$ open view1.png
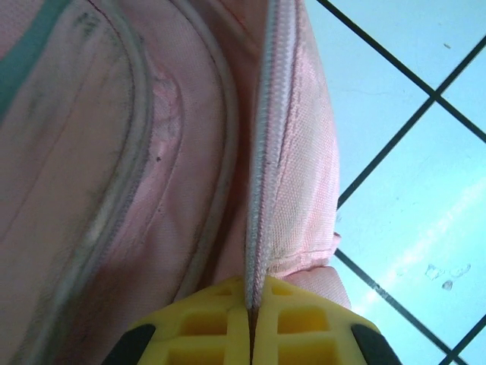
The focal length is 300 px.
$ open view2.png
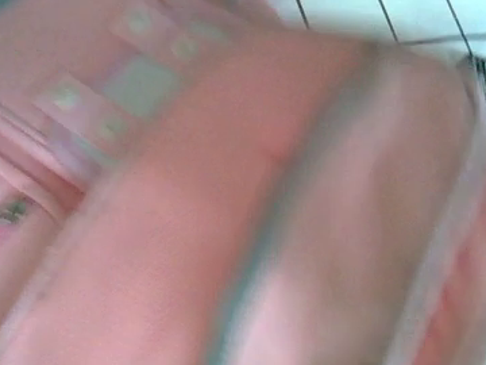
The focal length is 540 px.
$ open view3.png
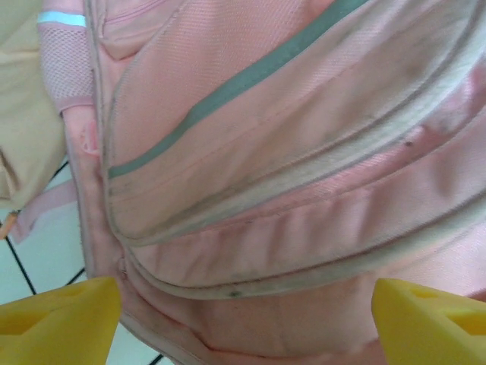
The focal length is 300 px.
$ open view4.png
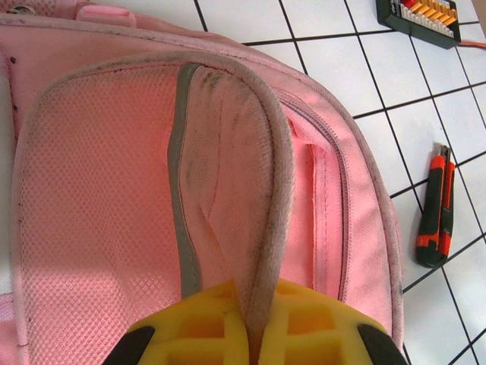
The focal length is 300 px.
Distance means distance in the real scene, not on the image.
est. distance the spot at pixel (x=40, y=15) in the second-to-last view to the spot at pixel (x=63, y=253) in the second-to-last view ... 22.1 cm
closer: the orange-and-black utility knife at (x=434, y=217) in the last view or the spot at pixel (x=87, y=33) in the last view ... the spot at pixel (x=87, y=33) in the last view
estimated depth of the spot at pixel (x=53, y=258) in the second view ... 25.2 cm
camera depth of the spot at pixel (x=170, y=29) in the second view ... 34.9 cm
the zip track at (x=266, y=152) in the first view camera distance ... 8.1 cm
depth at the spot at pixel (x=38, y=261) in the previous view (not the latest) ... 27.8 cm
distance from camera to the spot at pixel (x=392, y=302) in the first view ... 16.3 cm
